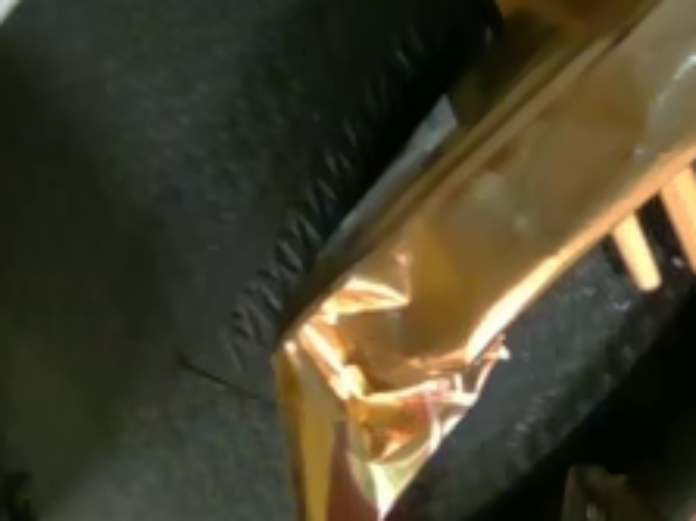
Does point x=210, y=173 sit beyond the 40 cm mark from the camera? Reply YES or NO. NO
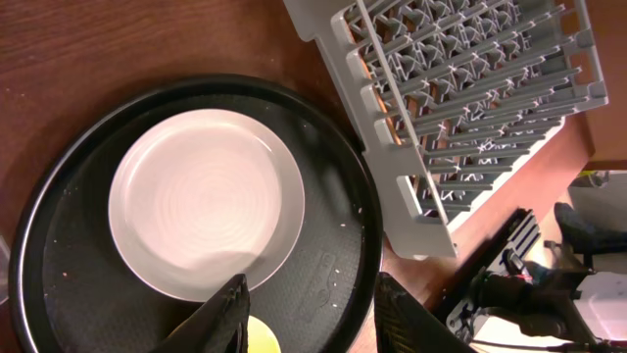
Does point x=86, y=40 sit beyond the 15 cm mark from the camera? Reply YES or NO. YES
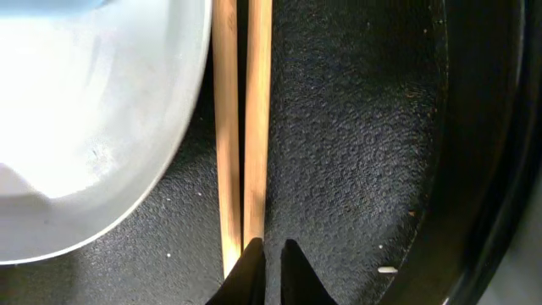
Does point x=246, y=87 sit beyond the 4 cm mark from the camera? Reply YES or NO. YES
